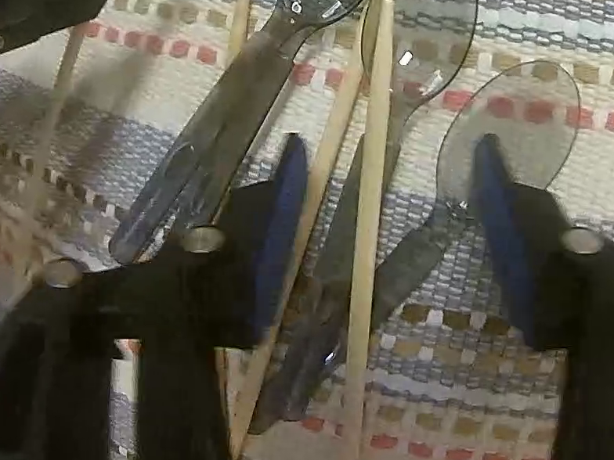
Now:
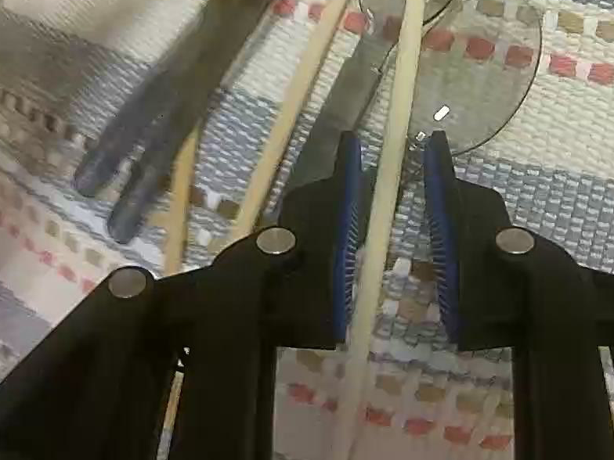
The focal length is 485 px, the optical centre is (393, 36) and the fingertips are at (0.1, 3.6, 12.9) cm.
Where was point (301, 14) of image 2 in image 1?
[318, 81]
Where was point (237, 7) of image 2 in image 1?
[254, 76]
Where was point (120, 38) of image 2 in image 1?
[139, 109]
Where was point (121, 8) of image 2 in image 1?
[136, 78]
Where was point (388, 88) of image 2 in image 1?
[411, 151]
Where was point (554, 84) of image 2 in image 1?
[572, 136]
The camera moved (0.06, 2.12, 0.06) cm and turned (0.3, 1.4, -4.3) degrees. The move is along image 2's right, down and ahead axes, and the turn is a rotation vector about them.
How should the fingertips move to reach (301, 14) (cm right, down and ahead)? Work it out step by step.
Match in image 1: (318, 81)
Lens distortion: small
Corrected for the turn = (318, 81) rotated by (-0.3, -1.4, 4.3) degrees = (303, 78)
Shift in y = 78 - 14 = 64 px
Pixels from centre = 78 - 36 = 42 px
Depth = (focal length · move down - pixels from centre · move ahead) / shift = (485 · 2.12 - 42 · 0.06) / 64 = (1028.2 - 2.52) / 64 = 1025.68 / 64 = 16.0 cm
Right of the camera = (x - centre x) · depth / focal length = (301 - 393) · 16.0 / 485 = -3.0 cm
Down from the camera = (y - centre y) · depth / focal length = (14 - 36) · 16.0 / 485 = -0.7 cm
From the fingertips = (right, down, depth) - fingertips = (-3.0, -0.7, 16.0) - (0.1, 3.6, 12.9) = (-3.1, -4.3, 3.1) cm
Would closing now pinch that exact spot? no
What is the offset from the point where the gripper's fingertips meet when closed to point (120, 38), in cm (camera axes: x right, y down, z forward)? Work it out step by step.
Match in image 1: (139, 109)
Lens distortion: too large to triangulate
Depth by eye ≈ 16.8 cm
Right of the camera ≈ -10.7 cm
Down from the camera ≈ 0.1 cm
From the fingertips = (right, down, depth) - fingertips = (-10.7, 0.1, 16.8) - (0.1, 3.6, 12.9) = (-10.8, -3.5, 3.9) cm
Would closing now pinch that exact spot? no
